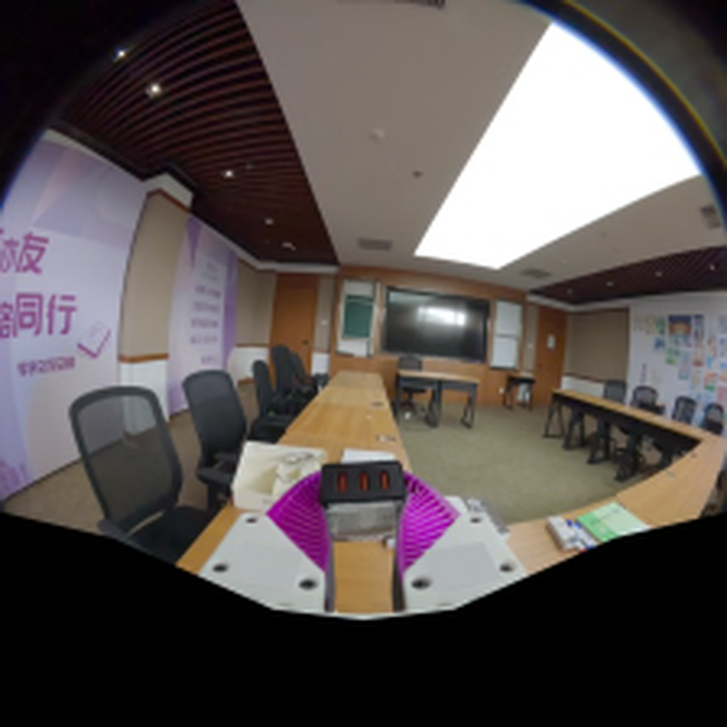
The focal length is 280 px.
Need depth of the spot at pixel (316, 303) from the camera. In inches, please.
226.9
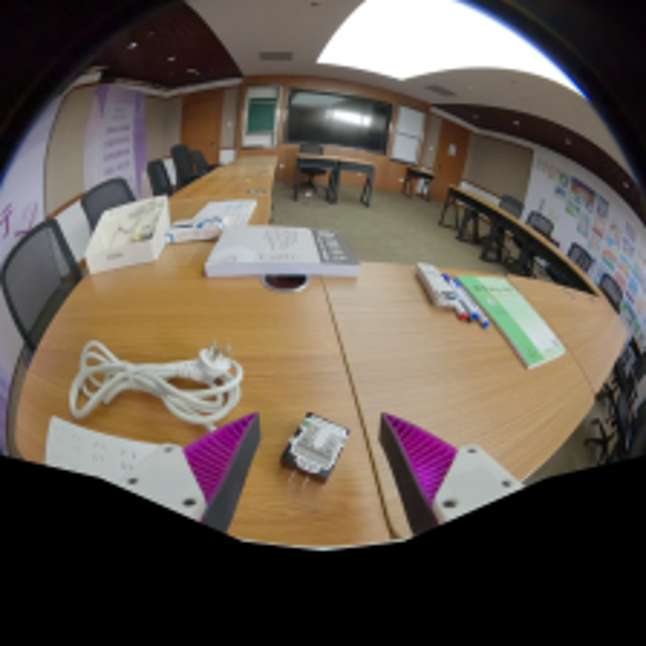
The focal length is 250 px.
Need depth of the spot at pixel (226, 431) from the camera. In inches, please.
4.6
